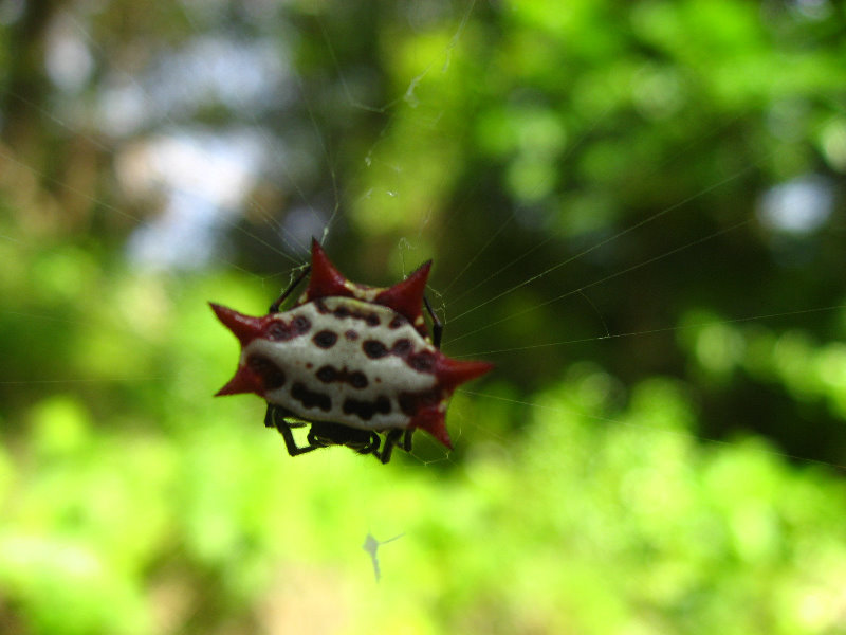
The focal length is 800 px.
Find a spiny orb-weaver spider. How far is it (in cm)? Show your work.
Position in the image: (349, 362)
Edge pixels: (218, 318), (484, 373)
Span in the image = √((484 − 218)² + (373 − 318)²) = 272 px
Physical span ≈ 1.1 cm
Depth = focal length × physical span / span in the image = 800 × 1.1 / 272 = 3.2 cm
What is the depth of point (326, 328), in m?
0.03
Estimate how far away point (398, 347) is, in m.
0.03
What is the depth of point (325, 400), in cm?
3.2
